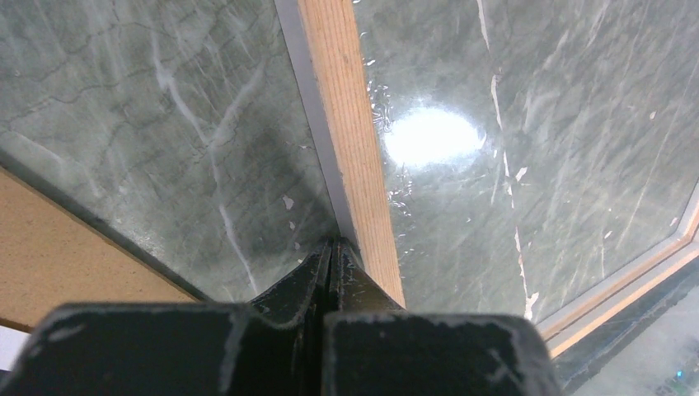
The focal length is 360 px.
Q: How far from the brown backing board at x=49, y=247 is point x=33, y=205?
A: 0.014 meters
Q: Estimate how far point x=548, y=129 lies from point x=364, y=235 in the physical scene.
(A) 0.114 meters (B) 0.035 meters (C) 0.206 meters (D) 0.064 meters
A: (A)
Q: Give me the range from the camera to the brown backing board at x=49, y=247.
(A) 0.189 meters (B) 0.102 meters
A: (B)
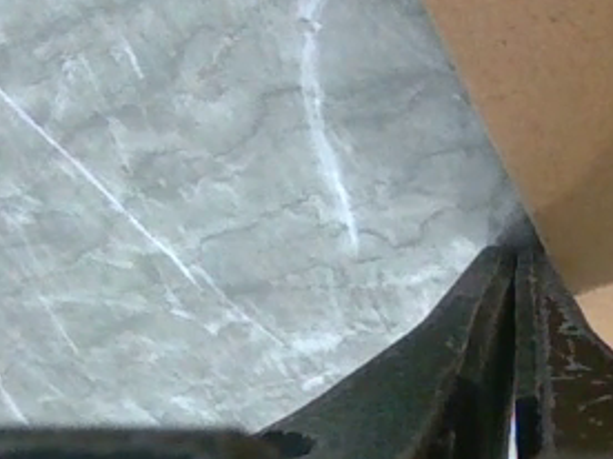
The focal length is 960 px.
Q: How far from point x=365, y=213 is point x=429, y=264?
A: 0.014 meters
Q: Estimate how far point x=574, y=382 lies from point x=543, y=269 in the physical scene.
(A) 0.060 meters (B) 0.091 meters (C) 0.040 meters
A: (C)
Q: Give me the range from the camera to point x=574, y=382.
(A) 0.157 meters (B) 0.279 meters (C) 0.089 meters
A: (C)
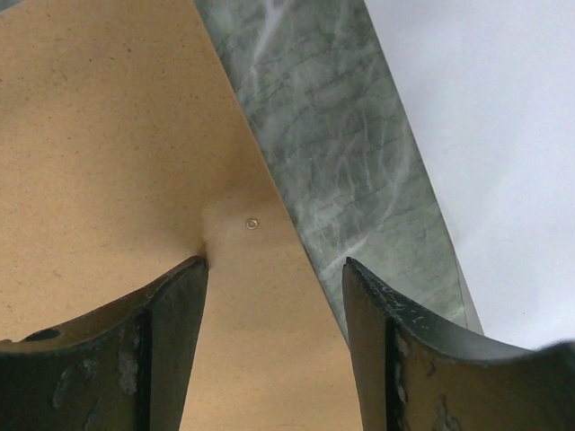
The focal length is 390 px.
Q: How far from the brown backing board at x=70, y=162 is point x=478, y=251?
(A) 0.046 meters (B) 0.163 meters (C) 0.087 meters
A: (B)
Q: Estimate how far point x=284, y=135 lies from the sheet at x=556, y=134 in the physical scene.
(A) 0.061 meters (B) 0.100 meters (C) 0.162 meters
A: (B)
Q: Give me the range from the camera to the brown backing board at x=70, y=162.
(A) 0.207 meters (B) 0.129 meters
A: (B)
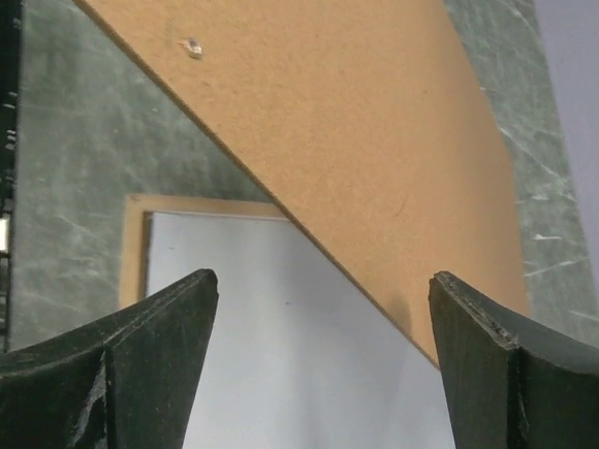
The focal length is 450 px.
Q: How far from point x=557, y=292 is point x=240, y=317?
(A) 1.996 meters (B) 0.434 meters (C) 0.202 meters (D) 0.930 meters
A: (B)
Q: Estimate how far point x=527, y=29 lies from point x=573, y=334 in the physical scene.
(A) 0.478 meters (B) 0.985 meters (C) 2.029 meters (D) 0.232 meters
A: (A)
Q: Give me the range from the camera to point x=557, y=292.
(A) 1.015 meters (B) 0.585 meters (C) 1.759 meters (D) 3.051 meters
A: (B)
